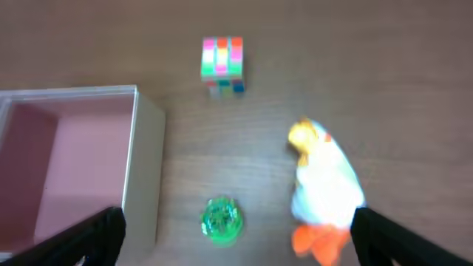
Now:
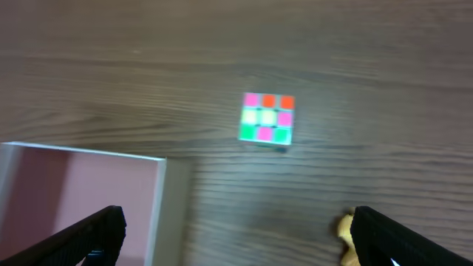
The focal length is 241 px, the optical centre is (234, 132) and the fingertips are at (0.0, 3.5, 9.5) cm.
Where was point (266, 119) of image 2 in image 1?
[221, 56]
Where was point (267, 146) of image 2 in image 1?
[226, 83]
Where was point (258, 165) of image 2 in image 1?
[222, 106]
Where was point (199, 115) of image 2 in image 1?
[171, 74]
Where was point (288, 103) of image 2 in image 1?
[237, 41]
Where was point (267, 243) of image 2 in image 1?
[235, 166]
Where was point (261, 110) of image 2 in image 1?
[217, 49]
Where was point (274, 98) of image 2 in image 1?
[226, 39]
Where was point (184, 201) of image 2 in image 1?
[161, 143]
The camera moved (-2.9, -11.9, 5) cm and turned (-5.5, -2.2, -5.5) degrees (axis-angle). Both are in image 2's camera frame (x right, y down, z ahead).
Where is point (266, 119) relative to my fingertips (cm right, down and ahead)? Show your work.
Match in image 1: (221, 56)
Lens distortion: small
Corrected for the turn = (221, 56) rotated by (5.5, 2.2, 5.5) degrees = (239, 29)
Shift in y = 29 - 119 = -90 px
Pixels from centre = 29 - 132 = -103 px
Depth = (focal length * move down - pixels from centre * move ahead) / shift = (241 * (-11.9) - (-103) * 5) / (-90) = (-2867.9 - (-515)) / (-90) = -2352.9 / (-90) = 26.1 cm
Right of the camera = (x - centre x) * depth / focal length = (266 - 234) * 26.1 / 241 = 3.5 cm
Down from the camera = (y - centre y) * depth / focal length = (119 - 132) * 26.1 / 241 = -1.4 cm
Offset = (right, down, depth) - fingertips = (3.5, -1.4, 26.1) - (0.0, 3.5, 9.5) = (3.5, -4.9, 16.6) cm
If I closed now, would that point be between the fingertips? no
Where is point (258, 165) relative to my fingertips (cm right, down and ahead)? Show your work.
Match in image 1: (222, 106)
Lens distortion: small
Corrected for the turn = (222, 106) rotated by (5.5, 2.2, 5.5) degrees = (235, 82)
Shift in y = 82 - 165 = -83 px
Pixels from centre = 82 - 132 = -50 px
Depth = (focal length * move down - pixels from centre * move ahead) / shift = (241 * (-11.9) - (-50) * 5) / (-83) = (-2867.9 - (-250)) / (-83) = -2617.9 / (-83) = 31.5 cm
Right of the camera: about 3.1 cm
Down from the camera: about 4.5 cm
Offset = (right, down, depth) - fingertips = (3.1, 4.5, 31.5) - (0.0, 3.5, 9.5) = (3.1, 1.0, 22.0) cm
If I closed now, would that point be between the fingertips? no
